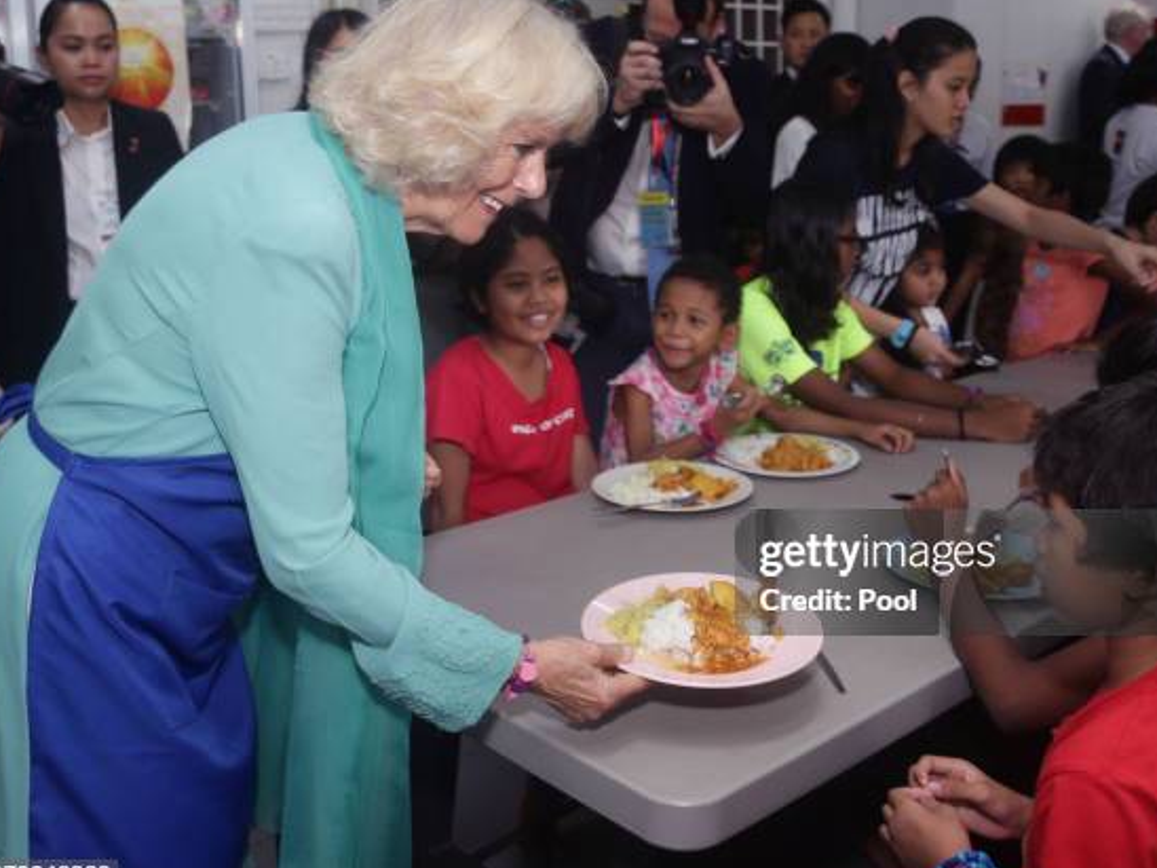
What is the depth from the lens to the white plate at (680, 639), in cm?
128.9
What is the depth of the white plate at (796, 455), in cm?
204.7
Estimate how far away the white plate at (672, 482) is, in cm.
182.3
